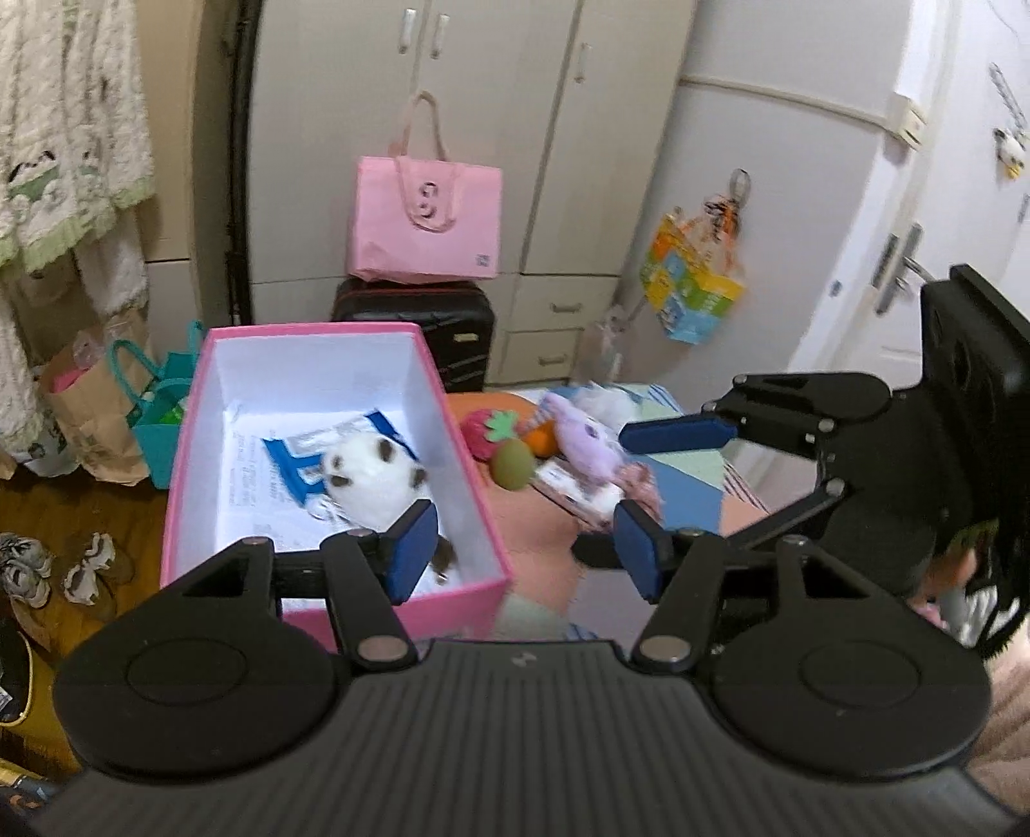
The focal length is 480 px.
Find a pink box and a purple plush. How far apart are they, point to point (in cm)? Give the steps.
Pink box: pixel (262, 382), depth ≈ 43.0 cm
Purple plush: pixel (588, 443), depth ≈ 44.0 cm
Difference in the image plane ≈ 32.3 cm
Depth difference = 44.0 − 43.0 = 1.0 cm
Straight-line distance = √(difference in the image plane² + depth difference²) = √(32.3² + 1.0²) = 32.3 cm
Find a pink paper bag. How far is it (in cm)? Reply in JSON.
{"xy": [427, 219], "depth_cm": 96.0}
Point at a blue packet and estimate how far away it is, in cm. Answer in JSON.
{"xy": [298, 454], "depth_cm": 40.2}
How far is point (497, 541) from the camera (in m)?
0.28
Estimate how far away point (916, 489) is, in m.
0.13
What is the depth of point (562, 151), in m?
1.10
